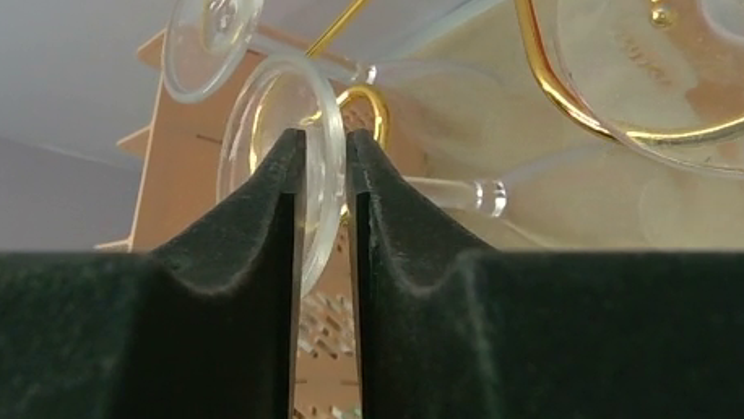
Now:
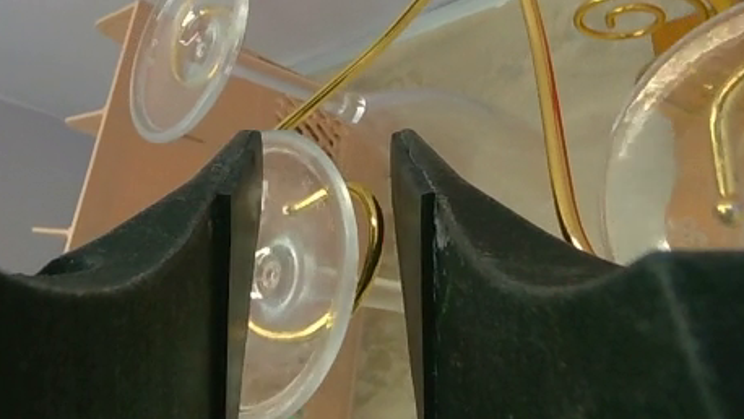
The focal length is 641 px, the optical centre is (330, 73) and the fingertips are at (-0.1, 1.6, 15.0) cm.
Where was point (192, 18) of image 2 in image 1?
out of view
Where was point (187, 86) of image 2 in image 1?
[212, 54]
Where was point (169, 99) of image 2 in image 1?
[197, 67]
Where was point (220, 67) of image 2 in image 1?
[241, 34]
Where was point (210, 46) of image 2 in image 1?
[233, 16]
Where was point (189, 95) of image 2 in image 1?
[214, 60]
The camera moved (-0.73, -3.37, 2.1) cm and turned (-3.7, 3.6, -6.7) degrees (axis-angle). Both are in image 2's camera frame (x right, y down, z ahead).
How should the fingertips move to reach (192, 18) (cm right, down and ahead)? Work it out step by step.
Same point in image 1: out of view, so can't triangulate
Estimated depth ≈ 22.6 cm
Right of the camera = (x - centre x) · depth / focal length = (192 - 330) · 22.6 / 641 = -4.9 cm
Down from the camera = (y - centre y) · depth / focal length = (18 - 73) · 22.6 / 641 = -1.9 cm
Offset = (right, down, depth) - fingertips = (-4.9, -1.9, 22.6) - (-0.1, 1.6, 15.0) = (-4.8, -3.5, 7.6) cm
Between the fingers? no
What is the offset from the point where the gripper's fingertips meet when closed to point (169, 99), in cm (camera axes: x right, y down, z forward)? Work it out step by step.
Same point in image 1: (197, 67)
Lens distortion: small
Without the rotation = (197, 67) rotated by (3.7, -3.6, 6.7) degrees = (158, 7)
Parallax in y = 7 - 99 = -92 px
Pixels from centre = 7 - 73 = -66 px
Depth = (focal length · move down - pixels from centre · move ahead) / parallax = (641 · (-3.37) - (-66) · 2.1) / (-92) = (-2160.17 - (-138.6)) / (-92) = -2021.57 / (-92) = 22.0 cm
Right of the camera = (x - centre x) · depth / focal length = (169 - 330) · 22.0 / 641 = -5.5 cm
Down from the camera = (y - centre y) · depth / focal length = (99 - 73) · 22.0 / 641 = 0.9 cm
Offset = (right, down, depth) - fingertips = (-5.5, 0.9, 22.0) - (-0.1, 1.6, 15.0) = (-5.4, -0.7, 7.0) cm
Between the fingers? no
